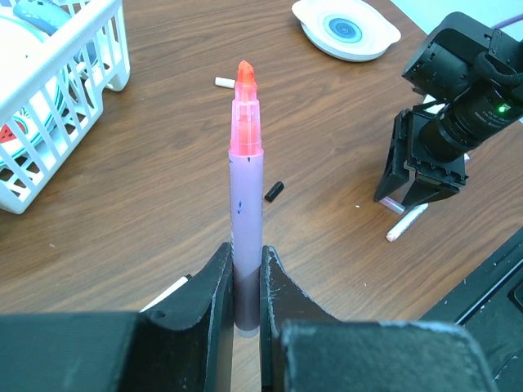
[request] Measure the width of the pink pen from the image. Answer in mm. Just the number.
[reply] 10
